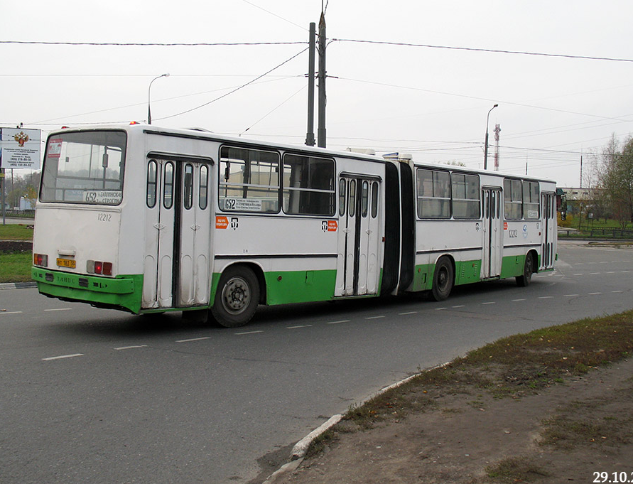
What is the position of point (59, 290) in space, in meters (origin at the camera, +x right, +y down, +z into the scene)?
(-3.88, 0.73, 10.04)

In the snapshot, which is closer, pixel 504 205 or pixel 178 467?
pixel 178 467

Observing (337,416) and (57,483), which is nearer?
(57,483)

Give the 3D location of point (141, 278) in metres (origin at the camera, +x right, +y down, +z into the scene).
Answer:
(-2.53, 0.53, 9.62)

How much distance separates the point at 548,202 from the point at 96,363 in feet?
54.9

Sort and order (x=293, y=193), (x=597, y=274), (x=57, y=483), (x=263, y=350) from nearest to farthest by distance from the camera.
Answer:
(x=57, y=483), (x=263, y=350), (x=293, y=193), (x=597, y=274)

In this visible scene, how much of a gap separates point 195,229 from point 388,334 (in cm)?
362

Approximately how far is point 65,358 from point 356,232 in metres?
6.76

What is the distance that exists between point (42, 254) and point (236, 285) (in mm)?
3102

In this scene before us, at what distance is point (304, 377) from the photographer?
7.89m

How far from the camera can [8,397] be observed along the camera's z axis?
6405mm

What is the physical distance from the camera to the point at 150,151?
385 inches

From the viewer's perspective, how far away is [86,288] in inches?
381

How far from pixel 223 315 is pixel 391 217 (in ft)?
16.6

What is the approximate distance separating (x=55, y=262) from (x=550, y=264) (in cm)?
1608

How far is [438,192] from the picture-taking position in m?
15.8

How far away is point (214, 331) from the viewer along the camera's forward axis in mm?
10700

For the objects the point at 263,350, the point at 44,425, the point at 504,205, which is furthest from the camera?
the point at 504,205

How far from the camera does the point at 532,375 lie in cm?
738

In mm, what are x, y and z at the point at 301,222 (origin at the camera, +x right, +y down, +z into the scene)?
(-274, -352, 12228)

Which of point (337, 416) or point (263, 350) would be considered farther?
point (263, 350)

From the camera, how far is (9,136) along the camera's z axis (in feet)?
142

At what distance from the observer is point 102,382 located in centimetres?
714
